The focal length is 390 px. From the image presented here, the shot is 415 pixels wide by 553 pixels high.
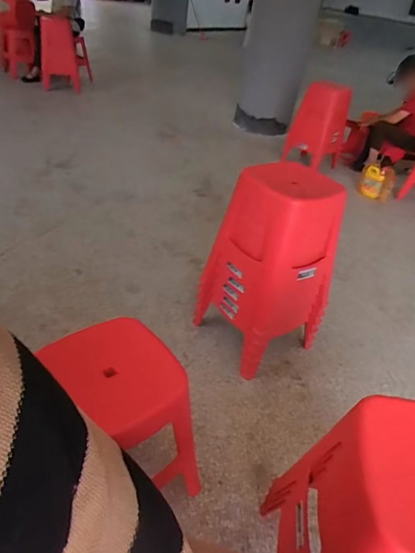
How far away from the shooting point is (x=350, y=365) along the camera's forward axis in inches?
60.44

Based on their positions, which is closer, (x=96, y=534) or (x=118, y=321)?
(x=96, y=534)

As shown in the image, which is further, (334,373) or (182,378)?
(334,373)

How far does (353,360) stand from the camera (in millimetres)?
1562

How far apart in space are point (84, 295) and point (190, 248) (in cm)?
63.3

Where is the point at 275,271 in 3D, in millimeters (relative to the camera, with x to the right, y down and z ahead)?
(227, -15, 1297)

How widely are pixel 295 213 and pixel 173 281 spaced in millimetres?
835

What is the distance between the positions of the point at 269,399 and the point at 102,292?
2.832ft

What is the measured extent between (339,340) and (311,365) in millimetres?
214

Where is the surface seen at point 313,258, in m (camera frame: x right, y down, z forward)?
(0.345, -0.059, 1.268)

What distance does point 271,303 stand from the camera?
4.452 feet

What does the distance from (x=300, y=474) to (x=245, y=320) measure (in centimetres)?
62.2

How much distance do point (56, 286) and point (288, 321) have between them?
1.093m

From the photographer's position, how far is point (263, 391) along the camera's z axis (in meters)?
1.421

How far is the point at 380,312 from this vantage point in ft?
6.026

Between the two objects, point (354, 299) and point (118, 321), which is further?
point (354, 299)

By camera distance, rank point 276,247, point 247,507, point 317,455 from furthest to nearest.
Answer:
1. point 276,247
2. point 247,507
3. point 317,455

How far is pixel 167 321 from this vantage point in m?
1.652

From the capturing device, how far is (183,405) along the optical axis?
0.861m

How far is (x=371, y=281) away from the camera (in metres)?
2.027

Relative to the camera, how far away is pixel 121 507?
0.222 meters

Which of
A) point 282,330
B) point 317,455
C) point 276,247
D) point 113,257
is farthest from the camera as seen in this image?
point 113,257

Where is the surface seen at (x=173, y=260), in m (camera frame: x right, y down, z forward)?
(-0.172, -0.080, 2.008)
